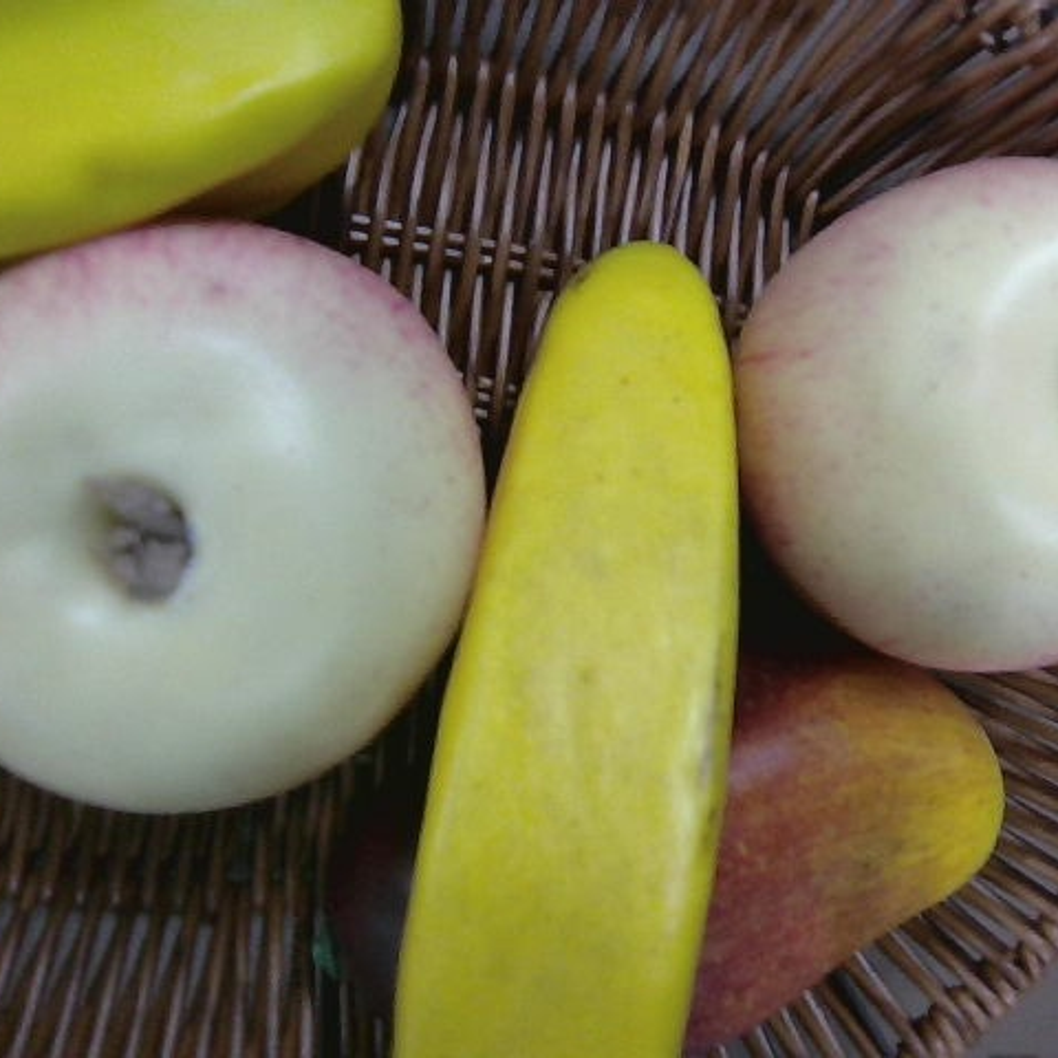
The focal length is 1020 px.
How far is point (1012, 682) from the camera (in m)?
0.208
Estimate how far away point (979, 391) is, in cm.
13.4
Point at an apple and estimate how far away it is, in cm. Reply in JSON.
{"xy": [177, 463], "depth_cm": 11.5}
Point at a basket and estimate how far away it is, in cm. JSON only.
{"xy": [34, 924], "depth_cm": 18.0}
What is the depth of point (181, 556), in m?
0.116
